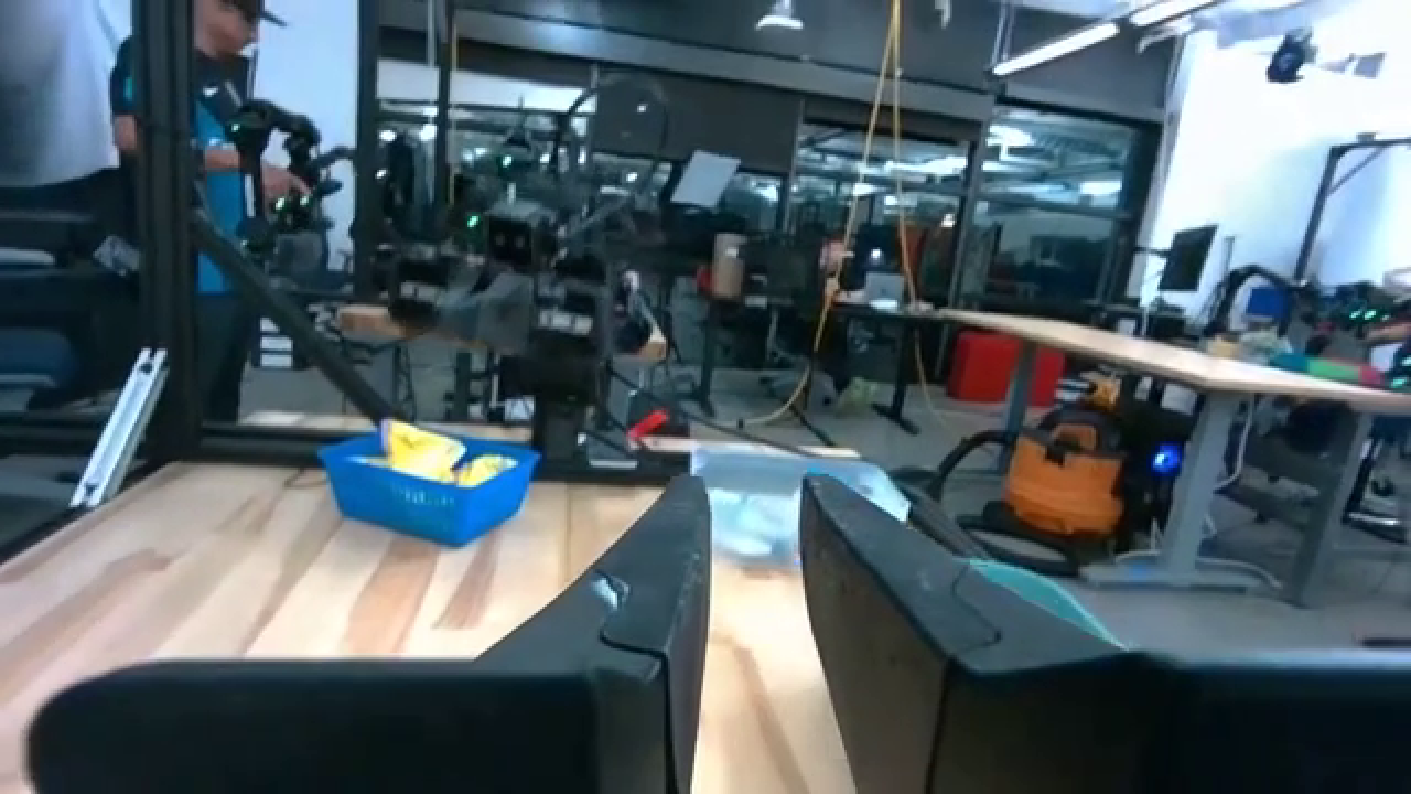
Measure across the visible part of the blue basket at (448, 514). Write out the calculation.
Real size ≈ 15.8 cm
Edges: (330, 488), (524, 493)
Size in the image = √((524 - 330)² + (493 - 488)²) = 194 px
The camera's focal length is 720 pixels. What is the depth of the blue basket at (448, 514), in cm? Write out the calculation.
Distance = focal length · real size / size in the image = 720 · 15.8 / 194 = 58.6 cm
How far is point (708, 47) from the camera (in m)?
4.529
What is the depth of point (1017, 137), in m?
5.042
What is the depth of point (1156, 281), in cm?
400.4
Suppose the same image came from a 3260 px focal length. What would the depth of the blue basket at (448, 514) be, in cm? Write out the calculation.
Distance = focal length · real size / size in the image = 3260 · 15.8 / 194 = 265.5 cm
